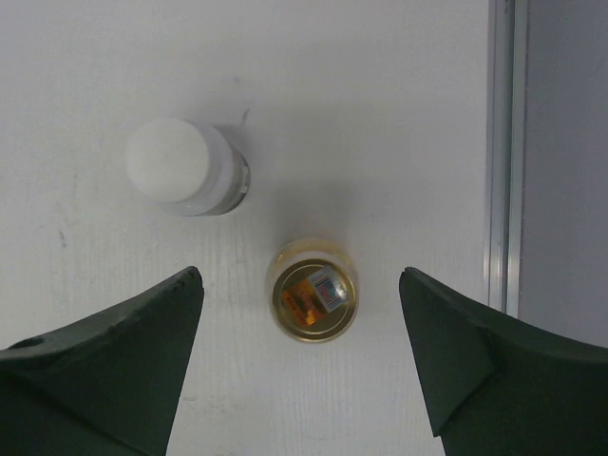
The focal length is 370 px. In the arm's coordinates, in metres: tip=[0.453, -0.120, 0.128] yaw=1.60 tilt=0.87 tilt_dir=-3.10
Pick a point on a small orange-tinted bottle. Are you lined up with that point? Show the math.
Small orange-tinted bottle: pixel (313, 292)
Spot straight below the gripper: (302, 271)
Error right in the picture ≈ 0.005 m
Error up in the picture ≈ -0.009 m
Picture right, in the arm's axes = (cos(yaw), sin(yaw)) = (cos(1.60), sin(1.60)) = (-0.029, 1.000)
Picture up, in the arm's axes = (-sin(yaw), cos(yaw)) = (-1.000, -0.029)
Move = error right × picture right + error up × picture up = 0.005 × (-0.029, 1.000) + (-0.009) × (-1.000, -0.029) = (0.009, 0.005) m
Goal = tip + move = (0.453, -0.120) + (0.009, 0.005) = (0.462, -0.115) m
Distance to move = √(0.009² + 0.005²) = 0.010 m
Lined up (within 0.02 m)? 0.010 < 0.02, so yes
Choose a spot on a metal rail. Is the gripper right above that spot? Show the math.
Metal rail: pixel (503, 152)
Spot straight below the gripper: (302, 271)
Error right in the picture ≈ 0.140 m
Error up in the picture ≈ 0.072 m
Picture right, in the arm's axes = (cos(yaw), sin(yaw)) = (cos(1.60), sin(1.60)) = (-0.029, 1.000)
Picture up, in the arm's axes = (-sin(yaw), cos(yaw)) = (-1.000, -0.029)
Move = error right × picture right + error up × picture up = 0.140 × (-0.029, 1.000) + 0.072 × (-1.000, -0.029) = (-0.076, 0.138) m
Goal = tip + move = (0.453, -0.120) + (-0.076, 0.138) = (0.377, 0.018) m
Distance to move = √((-0.076)² + 0.138²) = 0.158 m
Lined up (within 0.02 m)? 0.158 ≥ 0.02, so no
